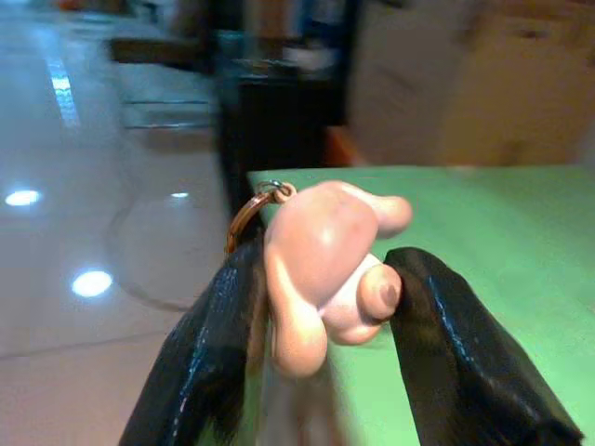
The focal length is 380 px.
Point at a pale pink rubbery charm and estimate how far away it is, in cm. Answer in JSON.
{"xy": [325, 270], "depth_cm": 8.3}
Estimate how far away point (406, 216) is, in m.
0.098
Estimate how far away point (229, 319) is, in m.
0.066
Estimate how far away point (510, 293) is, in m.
0.398
